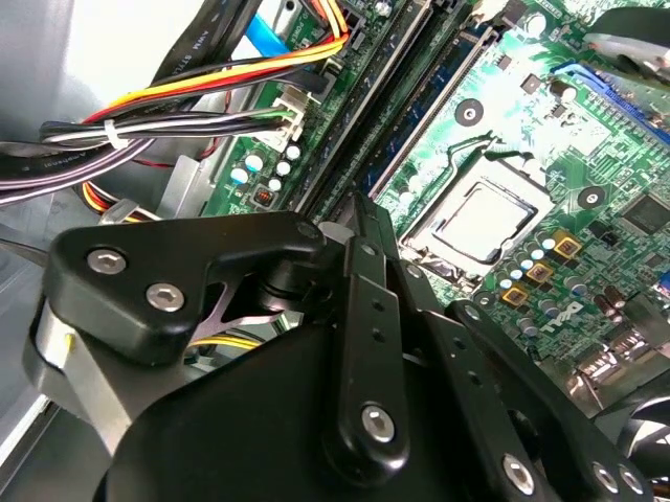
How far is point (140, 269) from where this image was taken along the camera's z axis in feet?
0.244

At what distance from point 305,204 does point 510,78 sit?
10.0 centimetres

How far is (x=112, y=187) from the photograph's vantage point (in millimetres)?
214

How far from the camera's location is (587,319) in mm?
236

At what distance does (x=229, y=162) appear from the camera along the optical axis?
0.639ft

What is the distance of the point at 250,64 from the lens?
0.408 ft

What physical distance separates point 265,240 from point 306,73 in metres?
0.067

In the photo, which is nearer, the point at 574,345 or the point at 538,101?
the point at 538,101

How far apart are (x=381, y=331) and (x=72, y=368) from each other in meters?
0.057

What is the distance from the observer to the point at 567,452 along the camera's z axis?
82 millimetres

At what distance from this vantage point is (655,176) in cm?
18.7

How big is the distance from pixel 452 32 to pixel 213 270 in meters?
0.129

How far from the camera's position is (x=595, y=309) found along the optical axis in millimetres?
231

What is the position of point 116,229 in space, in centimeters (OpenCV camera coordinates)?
(-4.2, -0.4, 8.0)

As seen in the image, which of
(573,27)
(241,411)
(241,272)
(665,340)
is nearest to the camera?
(241,411)

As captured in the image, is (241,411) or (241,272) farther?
(241,272)

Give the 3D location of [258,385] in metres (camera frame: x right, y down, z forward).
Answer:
(-0.012, 0.023, 0.068)

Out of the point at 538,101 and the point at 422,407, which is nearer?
the point at 422,407

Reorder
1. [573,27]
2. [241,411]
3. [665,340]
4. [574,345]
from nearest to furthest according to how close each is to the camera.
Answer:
[241,411] → [573,27] → [665,340] → [574,345]

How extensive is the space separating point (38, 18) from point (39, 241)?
9.9 centimetres

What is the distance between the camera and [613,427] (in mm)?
197

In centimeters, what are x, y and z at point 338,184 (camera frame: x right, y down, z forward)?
(0.2, -2.9, 19.1)
